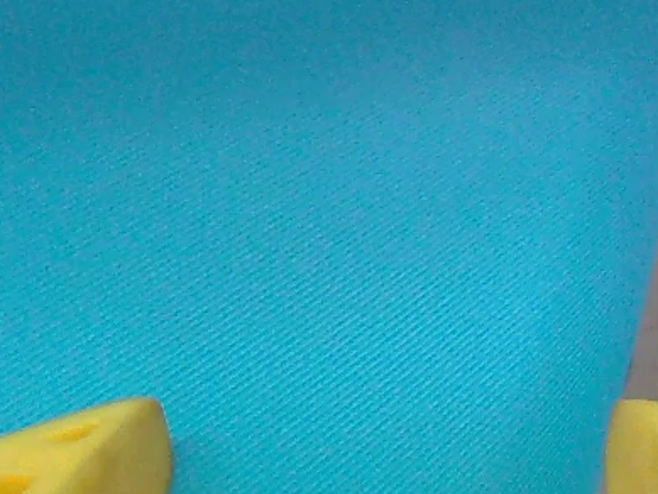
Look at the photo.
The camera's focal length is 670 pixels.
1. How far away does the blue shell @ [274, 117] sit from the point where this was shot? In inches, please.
5.1 in
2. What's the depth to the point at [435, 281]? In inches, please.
5.0 in
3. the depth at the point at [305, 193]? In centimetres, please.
12.8 cm
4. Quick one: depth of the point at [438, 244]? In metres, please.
0.128 m
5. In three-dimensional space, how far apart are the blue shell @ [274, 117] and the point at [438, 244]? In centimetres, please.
4.1 cm
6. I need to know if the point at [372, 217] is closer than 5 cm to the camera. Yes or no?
no
